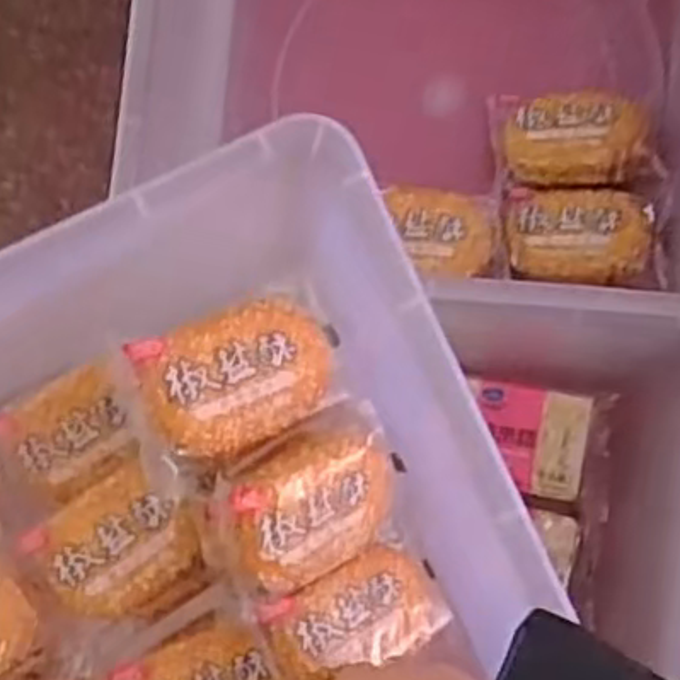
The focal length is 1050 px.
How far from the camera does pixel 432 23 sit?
0.630m

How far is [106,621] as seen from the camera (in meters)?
0.437

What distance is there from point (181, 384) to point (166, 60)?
19.0cm

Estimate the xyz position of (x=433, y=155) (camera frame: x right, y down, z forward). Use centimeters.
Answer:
(5.4, -10.5, 62.6)

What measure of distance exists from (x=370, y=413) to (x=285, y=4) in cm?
30.5

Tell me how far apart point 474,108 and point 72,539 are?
34.5 cm

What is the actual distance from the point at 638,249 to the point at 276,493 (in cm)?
27.6

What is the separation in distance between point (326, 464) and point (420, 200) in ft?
0.714

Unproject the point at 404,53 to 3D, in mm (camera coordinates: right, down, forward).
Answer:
(37, -164, 634)

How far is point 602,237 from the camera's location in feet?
1.896

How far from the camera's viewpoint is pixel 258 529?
393 millimetres

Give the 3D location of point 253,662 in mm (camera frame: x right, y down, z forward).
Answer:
(-37, 136, 432)

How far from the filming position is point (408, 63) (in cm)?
63.3

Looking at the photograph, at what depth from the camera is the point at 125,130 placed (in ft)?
1.624

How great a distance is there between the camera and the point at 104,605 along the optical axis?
0.433m

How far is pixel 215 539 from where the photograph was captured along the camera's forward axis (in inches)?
16.25

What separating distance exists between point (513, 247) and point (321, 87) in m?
0.152

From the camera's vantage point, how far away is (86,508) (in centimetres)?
43.4
